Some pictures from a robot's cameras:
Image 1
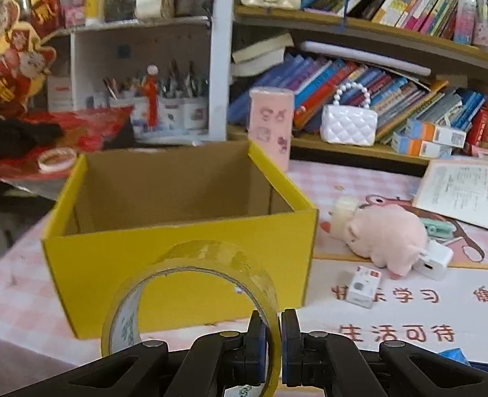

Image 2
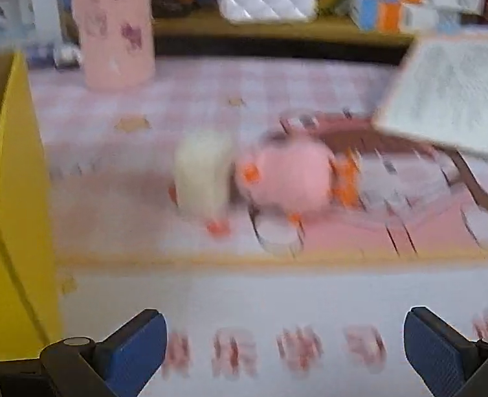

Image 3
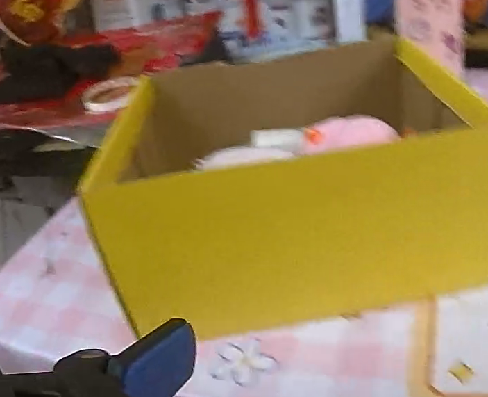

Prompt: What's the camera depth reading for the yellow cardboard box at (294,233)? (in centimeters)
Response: Looking through the camera, the yellow cardboard box at (294,233) is about 28.6 centimeters away.

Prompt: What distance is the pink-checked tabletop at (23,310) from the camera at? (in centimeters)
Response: From the look of it, the pink-checked tabletop at (23,310) is 38.8 centimeters from the camera.

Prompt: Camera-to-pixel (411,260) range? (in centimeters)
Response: Pixel (411,260) lies at roughly 30.0 centimeters from the camera.

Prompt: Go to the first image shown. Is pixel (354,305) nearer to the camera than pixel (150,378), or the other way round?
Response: Between pixel (150,378) and pixel (354,305), the one that comes first in depth is pixel (150,378).

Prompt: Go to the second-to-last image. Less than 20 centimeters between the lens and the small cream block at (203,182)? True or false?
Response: False

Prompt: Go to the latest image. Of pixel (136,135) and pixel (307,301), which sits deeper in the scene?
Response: Of pixel (136,135) and pixel (307,301), the more distant from the viewpoint is pixel (136,135).

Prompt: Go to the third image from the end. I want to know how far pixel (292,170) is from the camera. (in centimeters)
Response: The distance between the lens and pixel (292,170) is 72.8 centimeters.

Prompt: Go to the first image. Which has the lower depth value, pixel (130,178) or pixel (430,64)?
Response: Looking at pixel (130,178) and pixel (430,64), what sits nearer the lens is pixel (130,178).

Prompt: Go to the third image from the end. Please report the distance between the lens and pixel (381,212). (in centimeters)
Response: The camera sees pixel (381,212) at a depth of 42.5 centimeters.

